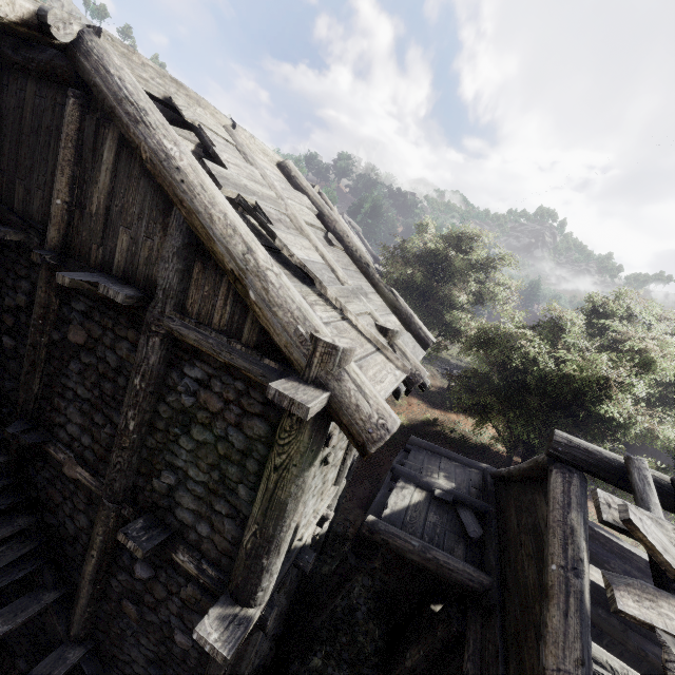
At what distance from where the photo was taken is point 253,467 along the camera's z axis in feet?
13.6

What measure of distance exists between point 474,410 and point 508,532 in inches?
255

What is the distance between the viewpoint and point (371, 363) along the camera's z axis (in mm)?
4656

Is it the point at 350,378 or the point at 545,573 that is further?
the point at 545,573

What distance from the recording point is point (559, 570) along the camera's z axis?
12.9 feet

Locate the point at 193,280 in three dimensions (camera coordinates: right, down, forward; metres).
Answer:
(-1.85, -0.74, 4.34)

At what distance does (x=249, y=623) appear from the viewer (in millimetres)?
3908

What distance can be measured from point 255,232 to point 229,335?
144cm

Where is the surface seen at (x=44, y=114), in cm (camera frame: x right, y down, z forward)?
(-440, -335, 507)

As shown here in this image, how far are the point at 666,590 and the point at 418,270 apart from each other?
15.3 metres

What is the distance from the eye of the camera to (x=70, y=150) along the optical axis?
4.83 metres

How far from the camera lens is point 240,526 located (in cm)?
427

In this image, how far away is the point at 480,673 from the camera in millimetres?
4602

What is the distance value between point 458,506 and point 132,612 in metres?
6.40

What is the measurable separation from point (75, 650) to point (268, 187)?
8453 mm

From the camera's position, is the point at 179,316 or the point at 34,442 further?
the point at 34,442

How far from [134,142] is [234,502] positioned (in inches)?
188

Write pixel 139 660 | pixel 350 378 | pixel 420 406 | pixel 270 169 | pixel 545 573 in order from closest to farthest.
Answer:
pixel 350 378 → pixel 545 573 → pixel 139 660 → pixel 270 169 → pixel 420 406

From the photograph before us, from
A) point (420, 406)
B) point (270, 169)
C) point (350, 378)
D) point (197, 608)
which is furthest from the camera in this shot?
point (420, 406)

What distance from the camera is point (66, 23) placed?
13.9 feet

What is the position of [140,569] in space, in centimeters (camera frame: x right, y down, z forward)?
(-278, 328, 478)

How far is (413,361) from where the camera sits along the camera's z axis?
5.91 m

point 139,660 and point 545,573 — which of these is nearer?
point 545,573
